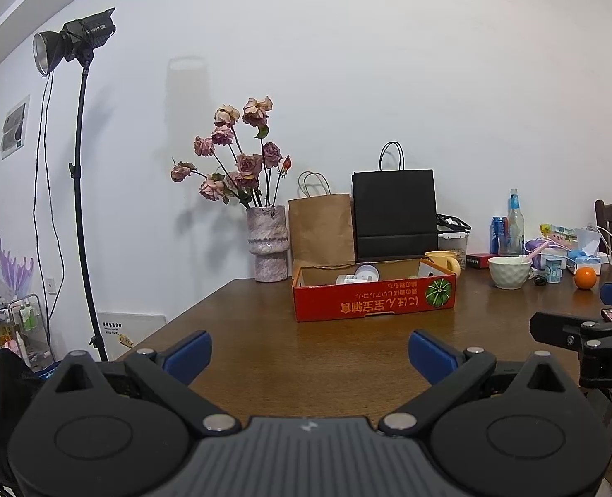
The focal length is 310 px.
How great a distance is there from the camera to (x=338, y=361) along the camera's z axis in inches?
16.15

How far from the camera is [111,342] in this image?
47.77 inches

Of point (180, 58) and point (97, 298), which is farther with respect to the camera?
point (97, 298)

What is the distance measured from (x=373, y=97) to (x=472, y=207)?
1.693 ft

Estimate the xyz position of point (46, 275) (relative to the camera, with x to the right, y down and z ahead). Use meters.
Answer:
(-1.431, 0.138, 1.246)

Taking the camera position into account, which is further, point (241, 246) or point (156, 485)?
point (241, 246)

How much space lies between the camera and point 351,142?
99.3 cm

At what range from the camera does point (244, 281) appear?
3.309ft

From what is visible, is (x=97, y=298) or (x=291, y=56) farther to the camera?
(x=97, y=298)

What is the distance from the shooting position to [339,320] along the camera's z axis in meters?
0.576

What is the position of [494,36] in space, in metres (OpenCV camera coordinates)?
(0.757, -0.871, 0.855)

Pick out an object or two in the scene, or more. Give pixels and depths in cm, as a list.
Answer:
- red cardboard box [375, 307]: 57.2 cm

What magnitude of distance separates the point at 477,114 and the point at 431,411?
116.6cm

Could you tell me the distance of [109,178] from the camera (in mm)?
1126

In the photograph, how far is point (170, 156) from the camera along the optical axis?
108.0 centimetres

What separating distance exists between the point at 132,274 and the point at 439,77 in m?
1.442

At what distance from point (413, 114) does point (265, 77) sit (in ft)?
1.792

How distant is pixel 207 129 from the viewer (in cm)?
104.9
